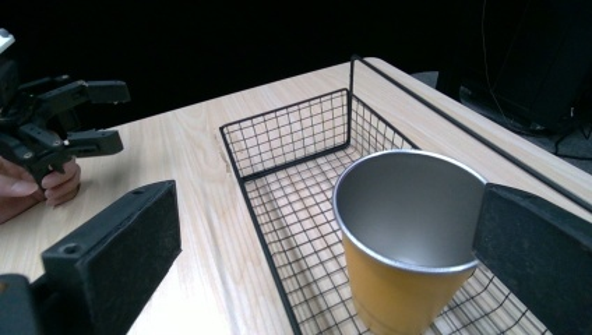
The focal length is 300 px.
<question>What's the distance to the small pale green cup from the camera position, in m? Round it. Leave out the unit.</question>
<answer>small pale green cup not visible</answer>
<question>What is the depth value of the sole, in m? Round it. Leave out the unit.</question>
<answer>no sole in view</answer>
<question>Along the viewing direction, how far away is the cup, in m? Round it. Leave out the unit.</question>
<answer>0.22</answer>
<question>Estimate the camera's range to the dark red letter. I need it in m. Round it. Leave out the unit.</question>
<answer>not found</answer>
